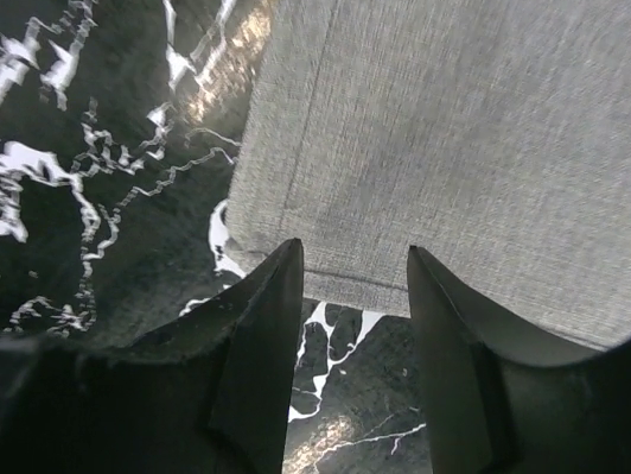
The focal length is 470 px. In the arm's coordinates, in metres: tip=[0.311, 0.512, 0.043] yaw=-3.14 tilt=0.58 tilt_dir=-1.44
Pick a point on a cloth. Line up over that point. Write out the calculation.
Cloth: at (491, 87)
Going straight down, the gripper lands at: (356, 227)
Offset right in the image ≈ 0.045 m
Offset up in the image ≈ 0.050 m
Image right, in the arm's axes = (cos(yaw), sin(yaw)) = (cos(-3.14), sin(-3.14)) = (-1.000, -0.002)
Image up, in the arm's axes = (-sin(yaw), cos(yaw)) = (0.002, -1.000)
Move = offset right × image right + offset up × image up = 0.045 × (-1.000, -0.002) + 0.050 × (0.002, -1.000) = (-0.045, -0.050) m
Target = tip + move = (0.311, 0.512) + (-0.045, -0.050) = (0.266, 0.462) m
Distance to move = √((-0.045)² + (-0.050)²) = 0.067 m
Lined up before moving (within 0.02 m)? 0.067 ≥ 0.02, so no
